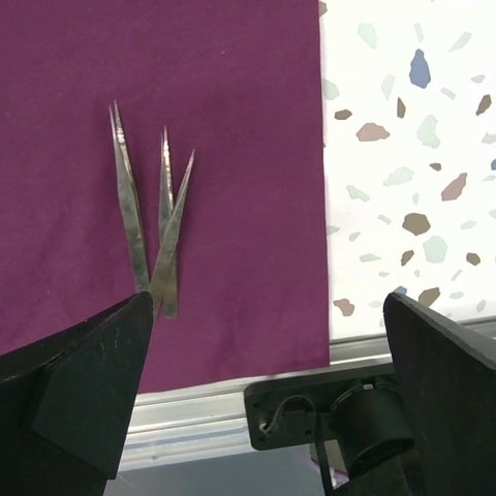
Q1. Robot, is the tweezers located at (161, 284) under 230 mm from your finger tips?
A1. Yes.

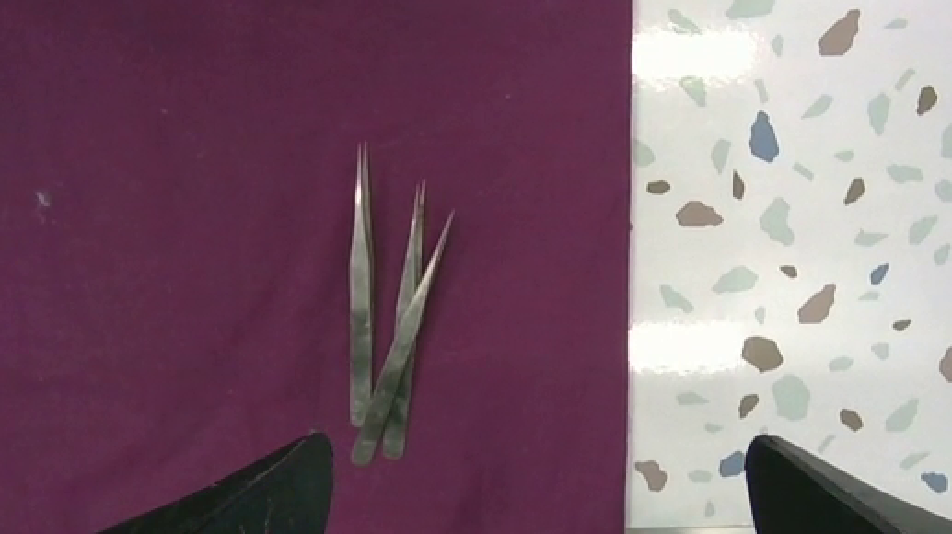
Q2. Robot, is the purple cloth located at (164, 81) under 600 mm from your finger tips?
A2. Yes.

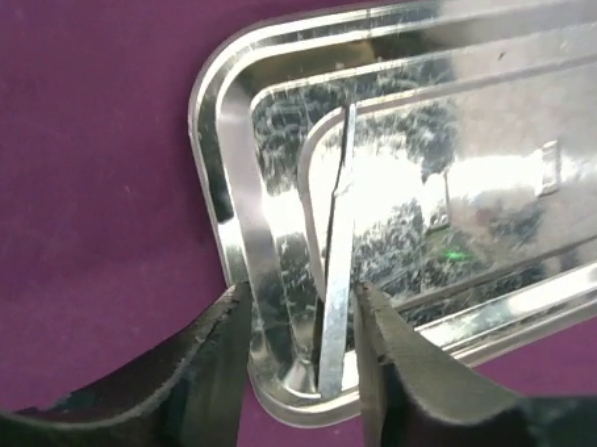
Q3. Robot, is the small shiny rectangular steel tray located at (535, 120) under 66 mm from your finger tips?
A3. No.

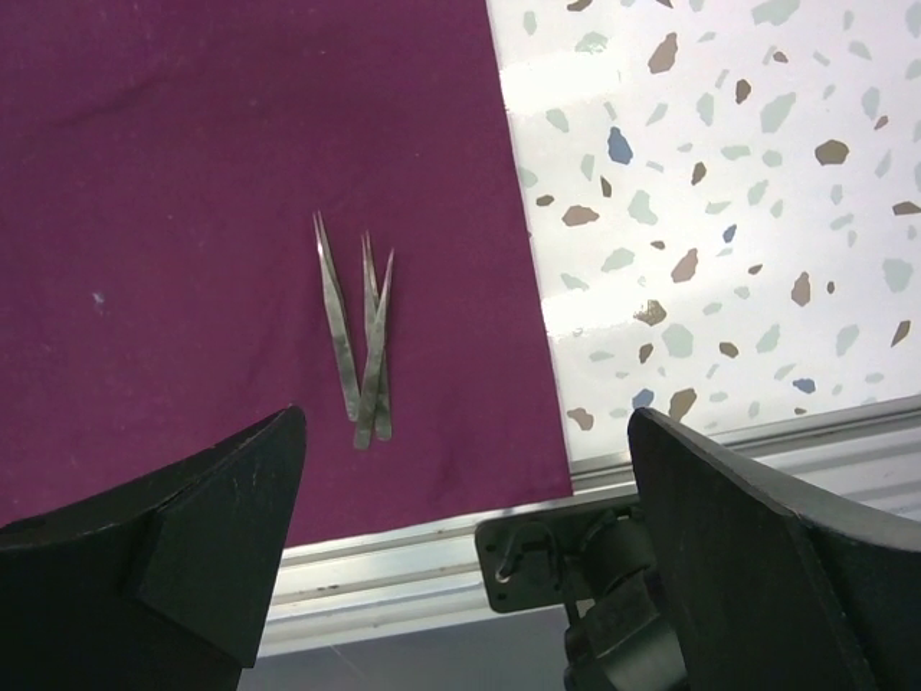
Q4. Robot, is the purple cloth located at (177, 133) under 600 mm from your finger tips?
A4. Yes.

